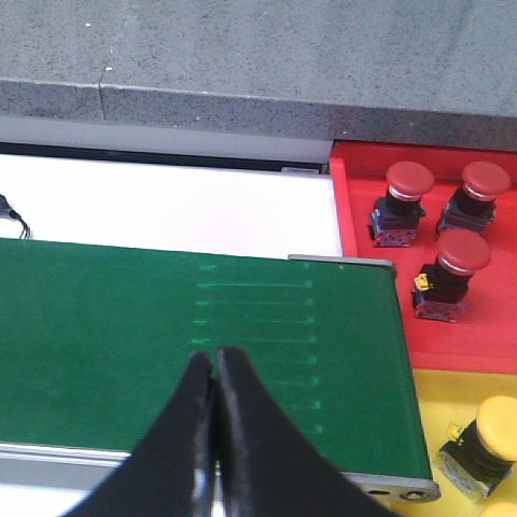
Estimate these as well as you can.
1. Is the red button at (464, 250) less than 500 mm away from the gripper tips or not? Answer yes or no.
Yes.
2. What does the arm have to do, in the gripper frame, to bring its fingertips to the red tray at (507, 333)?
Right by 233 mm, down by 146 mm and forward by 282 mm.
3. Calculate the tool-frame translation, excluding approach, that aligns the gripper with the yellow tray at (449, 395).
Right by 167 mm and down by 166 mm.
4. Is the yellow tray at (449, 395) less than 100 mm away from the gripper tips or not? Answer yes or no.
No.
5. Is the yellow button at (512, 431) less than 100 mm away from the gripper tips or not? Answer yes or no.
No.
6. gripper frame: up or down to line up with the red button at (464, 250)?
Down.
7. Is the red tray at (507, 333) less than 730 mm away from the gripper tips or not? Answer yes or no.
Yes.
